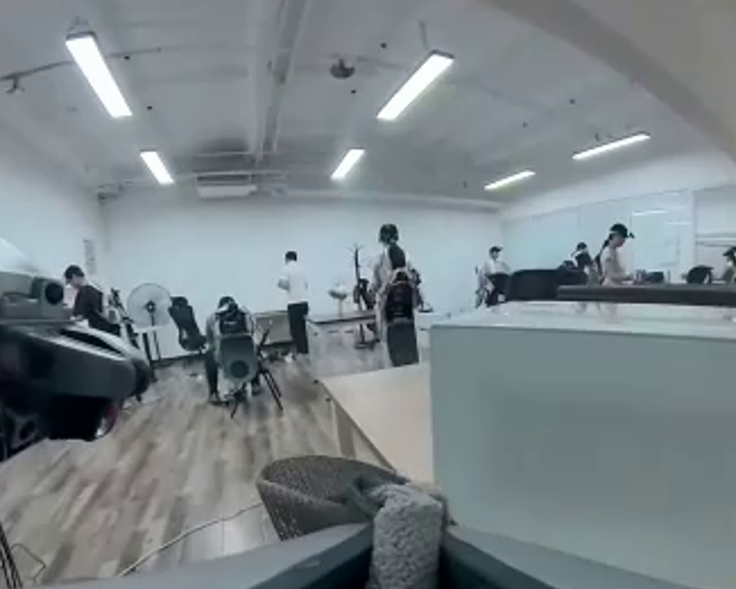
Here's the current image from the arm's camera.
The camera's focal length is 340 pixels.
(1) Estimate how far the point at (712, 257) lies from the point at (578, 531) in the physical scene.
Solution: I'd say 5.55 m.
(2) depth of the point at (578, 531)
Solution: The camera is 0.23 m from the point at (578, 531).
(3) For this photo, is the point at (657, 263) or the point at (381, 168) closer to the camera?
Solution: Pretty sure it's the point at (657, 263).
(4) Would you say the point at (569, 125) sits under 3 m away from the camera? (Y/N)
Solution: N.
